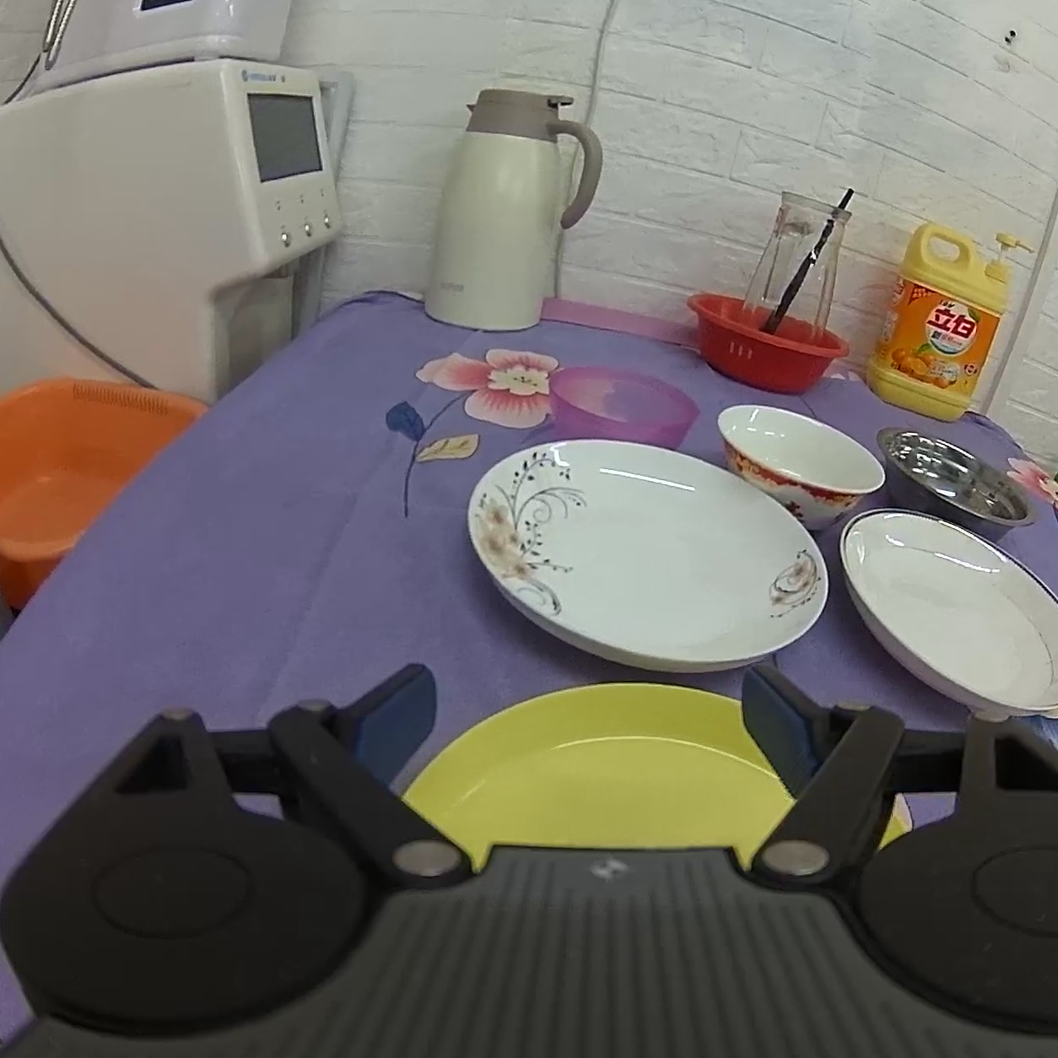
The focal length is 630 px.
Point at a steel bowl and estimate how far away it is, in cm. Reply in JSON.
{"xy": [976, 484], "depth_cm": 46.0}
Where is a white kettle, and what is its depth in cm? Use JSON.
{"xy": [499, 222], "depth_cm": 56.3}
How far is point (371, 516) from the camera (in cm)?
31.1
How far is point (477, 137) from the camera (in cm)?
53.0
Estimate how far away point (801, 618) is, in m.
0.277
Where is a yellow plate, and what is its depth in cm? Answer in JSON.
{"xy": [596, 766], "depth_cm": 21.5}
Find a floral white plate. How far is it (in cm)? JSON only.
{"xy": [639, 553], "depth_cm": 33.2}
